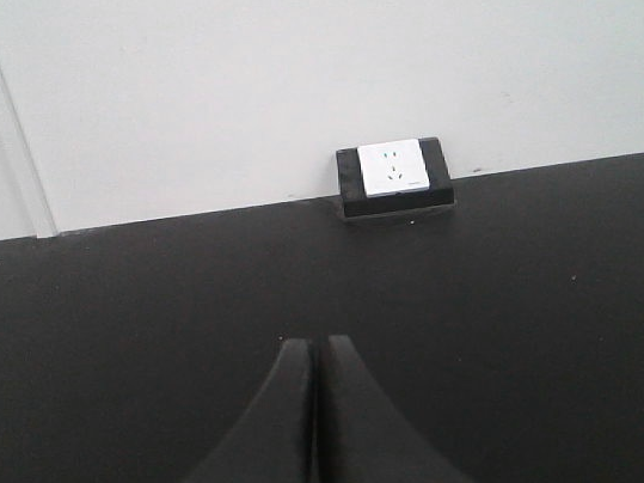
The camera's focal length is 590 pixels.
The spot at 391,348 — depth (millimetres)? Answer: Approximately 521 millimetres.
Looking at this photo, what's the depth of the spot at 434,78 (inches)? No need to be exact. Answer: I'd estimate 32 inches.
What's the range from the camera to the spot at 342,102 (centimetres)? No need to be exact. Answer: It's about 81 centimetres away.
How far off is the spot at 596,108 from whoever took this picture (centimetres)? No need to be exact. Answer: Somewhere near 83 centimetres.
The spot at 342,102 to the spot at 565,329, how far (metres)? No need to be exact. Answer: About 0.44 metres, straight-line.
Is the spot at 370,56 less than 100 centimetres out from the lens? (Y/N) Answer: Y
